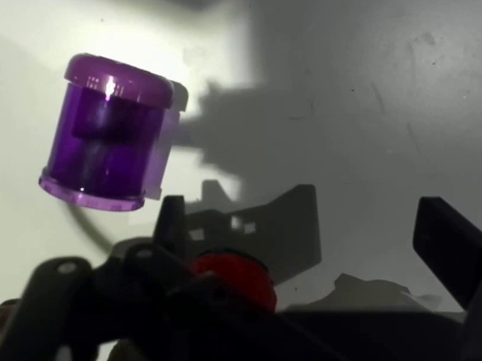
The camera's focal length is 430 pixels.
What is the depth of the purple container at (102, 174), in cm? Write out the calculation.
True size ≈ 6.0 cm
Edge pixels: (94, 208), (129, 65)
Size in the image = √((129 - 94)² + (208 - 65)²) = 147 px
Distance = focal length × true size / size in the image = 430 × 6.0 / 147 = 17.6 cm
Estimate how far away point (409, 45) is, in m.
0.210
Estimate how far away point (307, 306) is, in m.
0.229
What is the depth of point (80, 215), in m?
0.222
